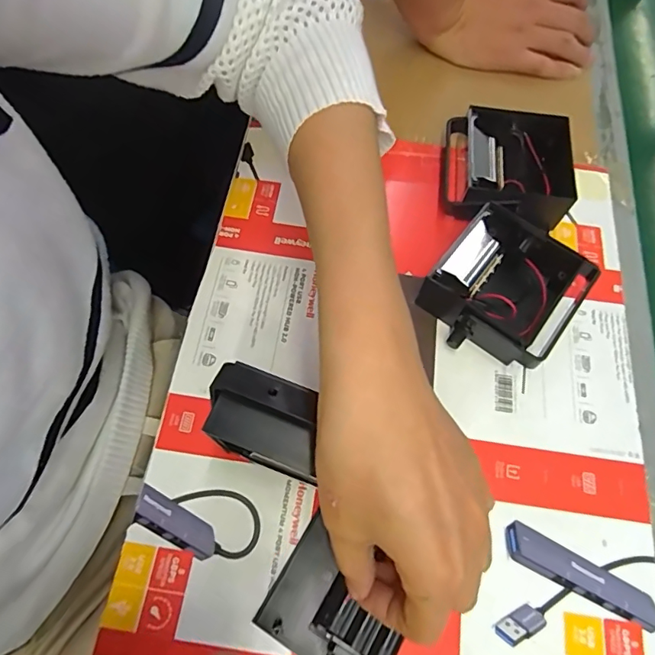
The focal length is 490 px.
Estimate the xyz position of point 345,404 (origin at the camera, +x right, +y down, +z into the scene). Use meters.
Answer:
(0.007, 0.031, 0.194)

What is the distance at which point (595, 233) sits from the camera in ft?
1.313

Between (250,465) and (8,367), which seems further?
(250,465)

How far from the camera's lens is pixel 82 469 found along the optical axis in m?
0.341

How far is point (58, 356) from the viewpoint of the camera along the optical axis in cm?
26.6

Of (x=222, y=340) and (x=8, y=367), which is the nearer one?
(x=8, y=367)

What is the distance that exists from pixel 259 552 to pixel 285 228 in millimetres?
234

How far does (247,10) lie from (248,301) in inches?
7.23

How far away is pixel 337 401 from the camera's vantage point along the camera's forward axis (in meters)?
0.196

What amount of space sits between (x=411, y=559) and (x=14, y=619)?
28.3cm

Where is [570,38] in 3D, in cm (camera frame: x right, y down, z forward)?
(22.4, -26.6, 45.1)

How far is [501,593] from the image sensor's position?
0.288 metres

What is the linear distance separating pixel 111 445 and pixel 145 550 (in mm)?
91

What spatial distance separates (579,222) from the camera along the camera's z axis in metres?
0.405

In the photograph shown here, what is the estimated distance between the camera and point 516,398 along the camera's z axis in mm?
338

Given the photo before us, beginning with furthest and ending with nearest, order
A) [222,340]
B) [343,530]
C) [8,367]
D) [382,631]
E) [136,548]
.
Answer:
1. [222,340]
2. [136,548]
3. [382,631]
4. [8,367]
5. [343,530]

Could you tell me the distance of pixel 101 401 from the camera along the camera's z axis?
353mm

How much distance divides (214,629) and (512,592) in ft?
0.569

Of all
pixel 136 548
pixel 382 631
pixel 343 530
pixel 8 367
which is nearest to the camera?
pixel 343 530

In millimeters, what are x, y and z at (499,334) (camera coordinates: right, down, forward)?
(113, 5, 323)

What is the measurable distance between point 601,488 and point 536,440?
4.7 cm

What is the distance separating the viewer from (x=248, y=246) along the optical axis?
1.248 feet

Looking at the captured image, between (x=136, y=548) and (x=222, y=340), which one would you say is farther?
(x=222, y=340)
